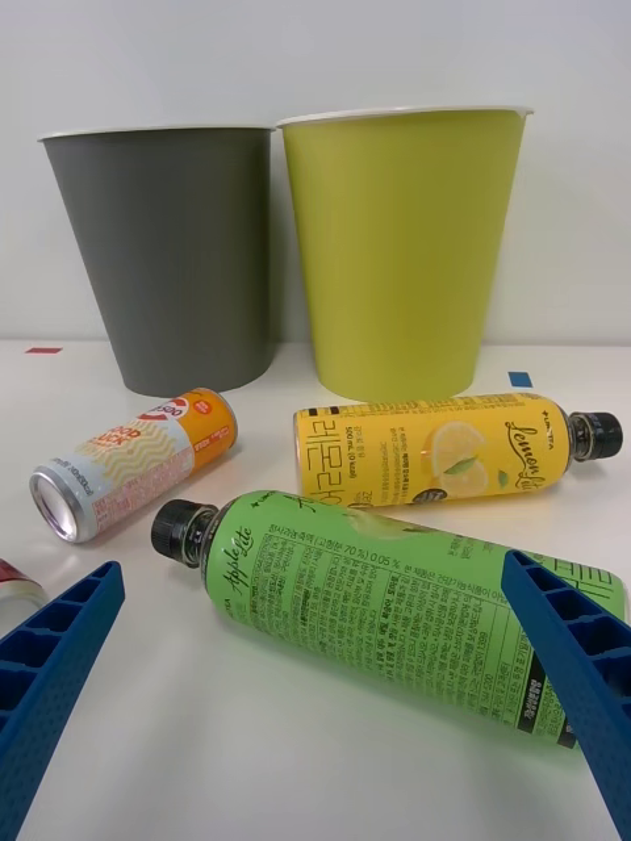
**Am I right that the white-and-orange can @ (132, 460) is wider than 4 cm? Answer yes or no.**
Yes

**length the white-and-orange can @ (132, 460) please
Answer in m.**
0.139 m

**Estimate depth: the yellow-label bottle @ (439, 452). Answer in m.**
0.298 m

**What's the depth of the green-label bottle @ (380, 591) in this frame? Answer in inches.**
7.6 in

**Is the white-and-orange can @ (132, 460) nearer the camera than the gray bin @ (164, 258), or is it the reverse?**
The white-and-orange can

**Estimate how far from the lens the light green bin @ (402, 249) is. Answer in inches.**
15.5 in

